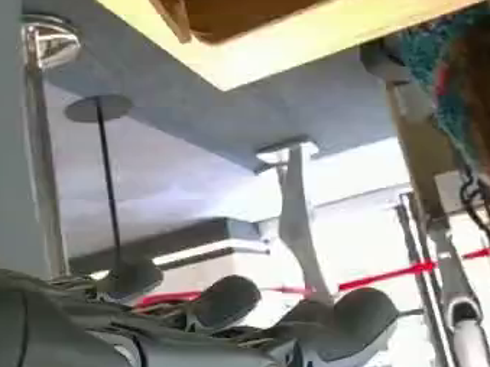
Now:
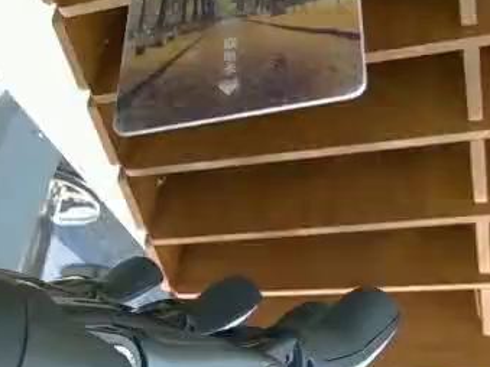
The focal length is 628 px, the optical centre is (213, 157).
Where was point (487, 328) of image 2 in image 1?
out of view
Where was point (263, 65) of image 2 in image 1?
out of view
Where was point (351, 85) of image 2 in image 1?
out of view
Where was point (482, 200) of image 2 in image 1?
out of view
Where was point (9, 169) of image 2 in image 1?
out of view
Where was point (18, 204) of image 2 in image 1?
out of view
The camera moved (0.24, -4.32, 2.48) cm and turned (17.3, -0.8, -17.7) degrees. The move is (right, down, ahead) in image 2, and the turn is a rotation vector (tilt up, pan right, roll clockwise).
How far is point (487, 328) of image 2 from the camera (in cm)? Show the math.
Same point in image 1: out of view, so can't triangulate
Depth ~ 19.1 cm
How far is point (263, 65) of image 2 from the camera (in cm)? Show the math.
Same point in image 1: out of view, so can't triangulate
Depth ~ 12.7 cm
